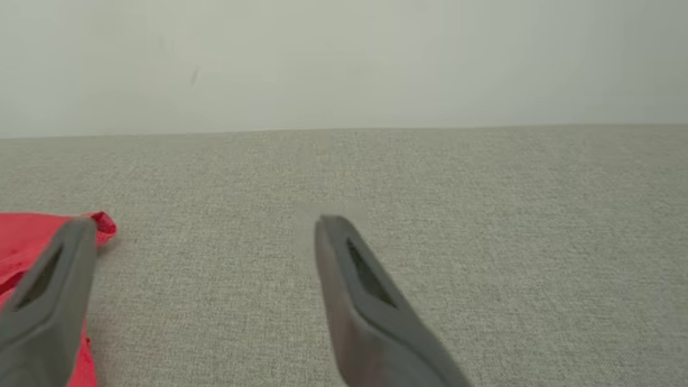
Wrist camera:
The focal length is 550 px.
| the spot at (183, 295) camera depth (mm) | 256 |
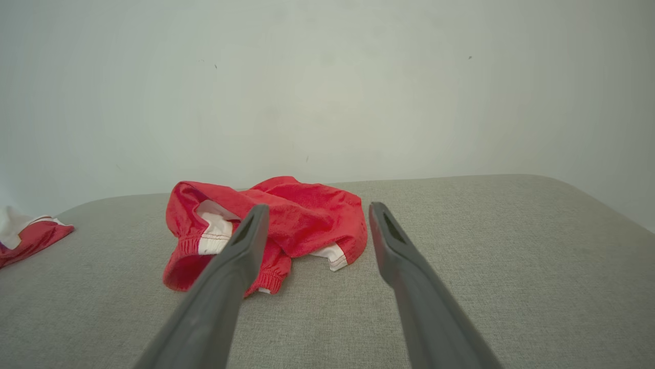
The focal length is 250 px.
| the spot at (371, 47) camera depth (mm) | 540 |
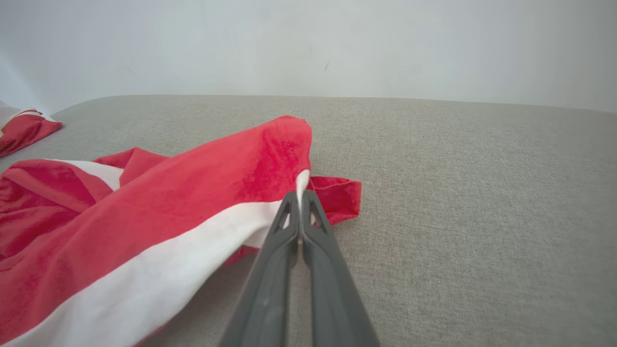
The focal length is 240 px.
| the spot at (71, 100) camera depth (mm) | 802 |
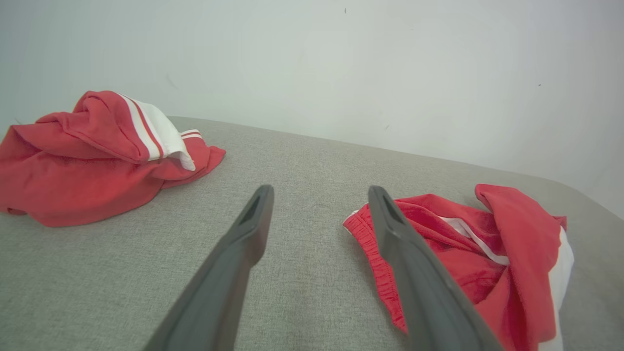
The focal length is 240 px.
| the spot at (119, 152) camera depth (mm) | 199 |
